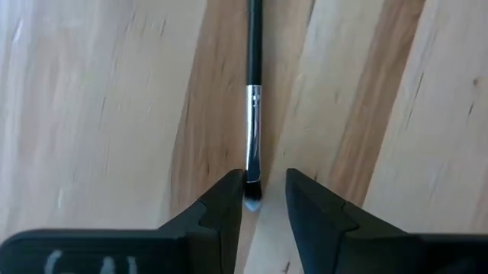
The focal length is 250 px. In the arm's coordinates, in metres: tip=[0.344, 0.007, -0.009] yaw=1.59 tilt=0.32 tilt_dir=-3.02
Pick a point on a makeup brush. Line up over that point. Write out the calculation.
Makeup brush: at (254, 114)
Where the gripper would land: (268, 182)
Error right in the image ≈ -0.006 m
Error up in the image ≈ 0.028 m
Image right, in the arm's axes = (cos(yaw), sin(yaw)) = (cos(1.59), sin(1.59)) = (-0.019, 1.000)
Image up, in the arm's axes = (-sin(yaw), cos(yaw)) = (-1.000, -0.019)
Move = error right × image right + error up × image up = -0.006 × (-0.019, 1.000) + 0.028 × (-1.000, -0.019) = (-0.028, -0.007) m
Goal = tip + move = (0.344, 0.007) + (-0.028, -0.007) = (0.316, 0.000) m
Distance to move = √((-0.028)² + (-0.007)²) = 0.029 m
Lined up before moving (within 0.02 m)? 0.029 ≥ 0.02, so no
